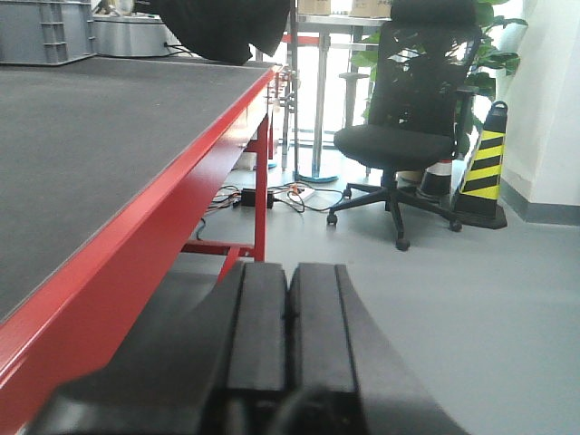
depth of point (x=554, y=200)
No need to be exact. Its depth is about 8 feet.
what depth is point (x=394, y=187) at
No need to be exact. Maybe 7 feet.
Camera distance of point (x=467, y=323)? No need to be exact. Point (x=467, y=323) sits about 5 feet away.
whats closer to the camera point (x=241, y=284) or point (x=21, y=234) Looks like point (x=241, y=284).
Does point (x=149, y=78) sit beyond the 10 feet mark from the camera? Yes or no? No
How far is point (x=394, y=187) away from point (x=467, y=323)? No need to be exact. Roughly 3 feet.
Measure point (x=241, y=284) to point (x=119, y=312), straight line. No need to be exact. The distance is about 1 foot.
